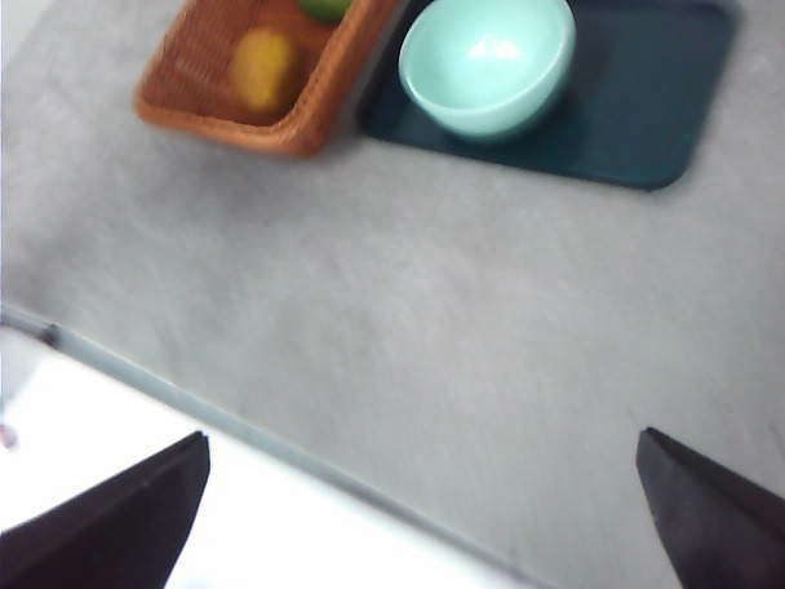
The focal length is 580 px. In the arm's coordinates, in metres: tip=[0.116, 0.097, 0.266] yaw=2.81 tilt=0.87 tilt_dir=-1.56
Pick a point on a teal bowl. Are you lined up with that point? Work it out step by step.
Teal bowl: at (487, 58)
Going straight down, the gripper lands at: (582, 531)
Gap right in the picture ≈ -0.033 m
Gap up in the picture ≈ 0.346 m
Picture right, in the arm's axes = (cos(yaw), sin(yaw)) = (cos(2.81), sin(2.81)) = (-0.946, 0.326)
Picture up, in the arm's axes = (-sin(yaw), cos(yaw)) = (-0.326, -0.946)
Move = gap right × picture right + gap up × picture up = -0.033 × (-0.946, 0.326) + 0.346 × (-0.326, -0.946) = (-0.082, -0.338) m
Target = tip + move = (0.116, 0.097) + (-0.082, -0.338) = (0.034, -0.241) m
Distance to move = √((-0.082)² + (-0.338)²) = 0.348 m
Lined up (within 0.02 m)? 0.348 ≥ 0.02, so no
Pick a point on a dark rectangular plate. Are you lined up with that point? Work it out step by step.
Dark rectangular plate: at (646, 105)
Going straight down, the gripper lands at: (582, 531)
Gap right in the picture ≈ 0.075 m
Gap up in the picture ≈ 0.280 m
Picture right, in the arm's axes = (cos(yaw), sin(yaw)) = (cos(2.81), sin(2.81)) = (-0.946, 0.326)
Picture up, in the arm's axes = (-sin(yaw), cos(yaw)) = (-0.326, -0.946)
Move = gap right × picture right + gap up × picture up = 0.075 × (-0.946, 0.326) + 0.280 × (-0.326, -0.946) = (-0.162, -0.240) m
Target = tip + move = (0.116, 0.097) + (-0.162, -0.240) = (-0.046, -0.143) m
Distance to move = √((-0.162)² + (-0.240)²) = 0.290 m
Lined up (within 0.02 m)? 0.290 ≥ 0.02, so no
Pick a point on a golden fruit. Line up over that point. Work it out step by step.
Golden fruit: at (261, 67)
Going straight down, the gripper lands at: (582, 531)
Gap right in the picture ≈ -0.208 m
Gap up in the picture ≈ 0.350 m
Picture right, in the arm's axes = (cos(yaw), sin(yaw)) = (cos(2.81), sin(2.81)) = (-0.946, 0.326)
Picture up, in the arm's axes = (-sin(yaw), cos(yaw)) = (-0.326, -0.946)
Move = gap right × picture right + gap up × picture up = -0.208 × (-0.946, 0.326) + 0.350 × (-0.326, -0.946) = (0.083, -0.399) m
Target = tip + move = (0.116, 0.097) + (0.083, -0.399) = (0.199, -0.302) m
Distance to move = √(0.083² + (-0.399)²) = 0.408 m
Lined up already (within 0.02 m)? 0.408 ≥ 0.02, so no
